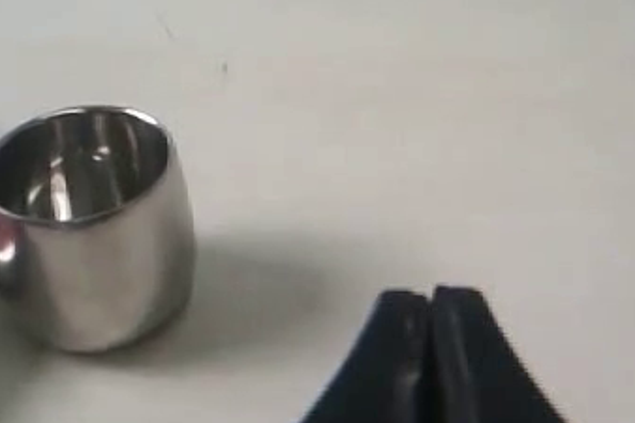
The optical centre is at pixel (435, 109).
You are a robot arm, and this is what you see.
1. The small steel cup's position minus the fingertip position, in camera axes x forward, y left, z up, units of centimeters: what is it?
(20.2, 10.9, -0.8)
